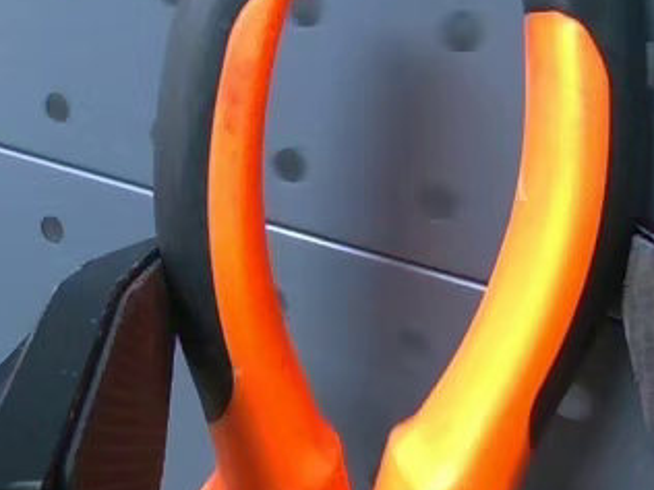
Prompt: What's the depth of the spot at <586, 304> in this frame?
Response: Approximately 91 millimeters.

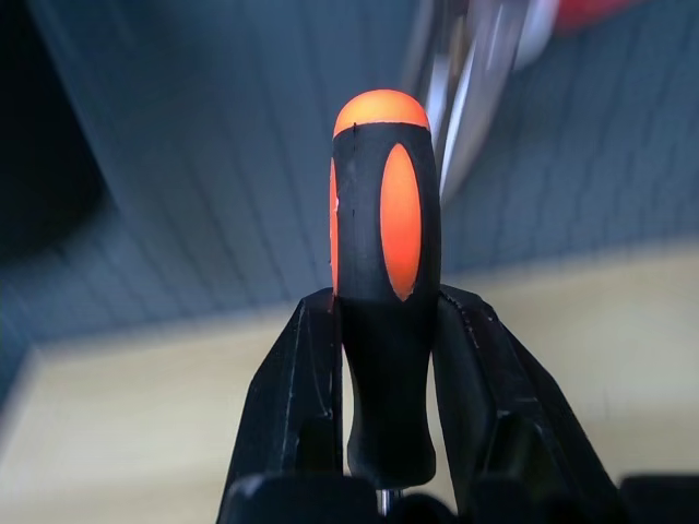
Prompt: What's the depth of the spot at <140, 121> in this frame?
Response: Approximately 208 millimeters.

